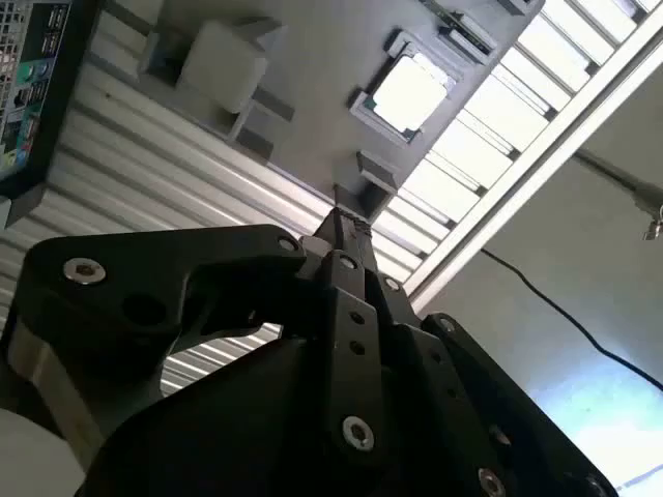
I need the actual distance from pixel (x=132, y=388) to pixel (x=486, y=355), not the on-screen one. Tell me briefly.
Approximately 3.2 inches.
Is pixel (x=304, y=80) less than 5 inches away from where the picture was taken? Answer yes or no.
No.
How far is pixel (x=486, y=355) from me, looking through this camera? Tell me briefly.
4.1 inches, roughly.
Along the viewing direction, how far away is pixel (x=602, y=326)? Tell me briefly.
61.5 inches from the camera.
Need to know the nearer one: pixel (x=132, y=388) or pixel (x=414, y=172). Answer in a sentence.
Pixel (x=132, y=388) is the nearer one.
